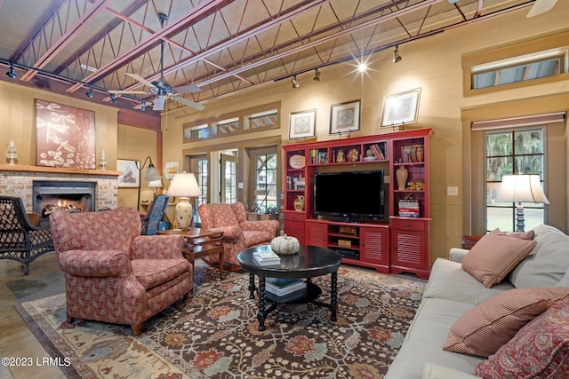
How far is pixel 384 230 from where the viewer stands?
3764 mm

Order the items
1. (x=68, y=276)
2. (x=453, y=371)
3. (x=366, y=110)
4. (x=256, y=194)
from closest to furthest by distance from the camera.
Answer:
(x=453, y=371), (x=68, y=276), (x=366, y=110), (x=256, y=194)

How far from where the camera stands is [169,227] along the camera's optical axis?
7.02m

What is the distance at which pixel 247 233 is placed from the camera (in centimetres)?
407

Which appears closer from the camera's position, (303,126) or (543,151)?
(543,151)

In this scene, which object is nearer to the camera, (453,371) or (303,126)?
(453,371)

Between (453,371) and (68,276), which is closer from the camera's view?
(453,371)

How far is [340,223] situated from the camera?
4129 millimetres

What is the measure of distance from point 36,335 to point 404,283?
3598 millimetres

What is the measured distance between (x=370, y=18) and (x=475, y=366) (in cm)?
414

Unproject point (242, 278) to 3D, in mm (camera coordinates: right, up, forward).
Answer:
(-536, -1129, 3439)

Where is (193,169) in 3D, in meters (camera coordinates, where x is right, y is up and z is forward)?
(-2.36, 0.51, 7.01)

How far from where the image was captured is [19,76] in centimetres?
500

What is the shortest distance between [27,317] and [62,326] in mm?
452

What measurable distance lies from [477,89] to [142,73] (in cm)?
582

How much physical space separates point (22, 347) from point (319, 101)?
463 cm

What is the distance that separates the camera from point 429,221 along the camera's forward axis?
361 cm

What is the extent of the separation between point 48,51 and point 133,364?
440 cm

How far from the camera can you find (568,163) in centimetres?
303

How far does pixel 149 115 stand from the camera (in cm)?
714

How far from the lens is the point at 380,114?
164 inches

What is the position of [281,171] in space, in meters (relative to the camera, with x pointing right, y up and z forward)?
(-0.06, 0.35, 5.33)

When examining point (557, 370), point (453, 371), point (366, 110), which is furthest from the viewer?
point (366, 110)
